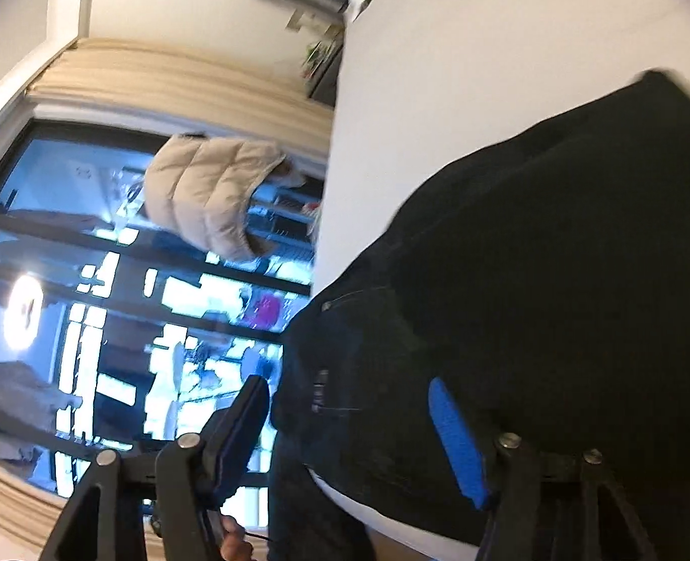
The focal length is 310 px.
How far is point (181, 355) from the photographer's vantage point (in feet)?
8.091

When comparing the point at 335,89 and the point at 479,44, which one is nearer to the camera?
the point at 479,44

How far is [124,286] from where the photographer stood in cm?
197.9

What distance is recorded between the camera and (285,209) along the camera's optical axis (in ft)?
4.429

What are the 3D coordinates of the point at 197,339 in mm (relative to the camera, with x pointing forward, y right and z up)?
(2542, -1326, -516)

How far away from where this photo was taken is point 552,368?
0.111 meters

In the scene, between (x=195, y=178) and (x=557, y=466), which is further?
(x=195, y=178)

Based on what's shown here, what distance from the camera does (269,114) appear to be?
5.025 feet

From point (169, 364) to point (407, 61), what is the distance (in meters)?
2.836

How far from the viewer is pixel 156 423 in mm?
2215

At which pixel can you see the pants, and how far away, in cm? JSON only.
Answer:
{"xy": [572, 301], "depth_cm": 11.0}

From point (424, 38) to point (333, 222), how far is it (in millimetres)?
344

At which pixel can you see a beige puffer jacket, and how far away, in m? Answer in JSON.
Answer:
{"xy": [210, 196], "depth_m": 1.089}

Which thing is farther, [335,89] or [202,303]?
[202,303]

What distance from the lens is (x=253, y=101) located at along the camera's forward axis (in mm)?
1505

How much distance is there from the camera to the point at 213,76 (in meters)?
1.429

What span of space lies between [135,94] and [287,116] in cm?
91.5

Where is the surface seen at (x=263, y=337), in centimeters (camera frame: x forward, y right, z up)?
(145.5, -39.2, -27.3)

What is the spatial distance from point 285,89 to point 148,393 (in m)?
2.648

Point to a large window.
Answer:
(45,301)
